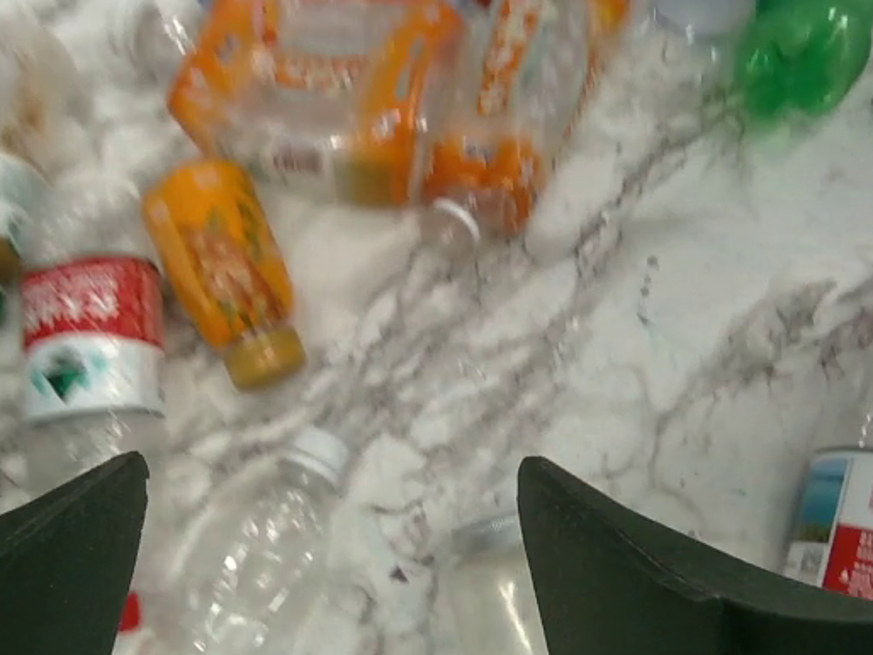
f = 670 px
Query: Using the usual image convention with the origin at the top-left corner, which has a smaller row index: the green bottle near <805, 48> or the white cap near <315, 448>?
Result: The green bottle.
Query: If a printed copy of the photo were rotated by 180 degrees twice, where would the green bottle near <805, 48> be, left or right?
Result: Right.
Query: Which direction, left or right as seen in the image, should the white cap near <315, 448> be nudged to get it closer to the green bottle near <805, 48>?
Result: Right.
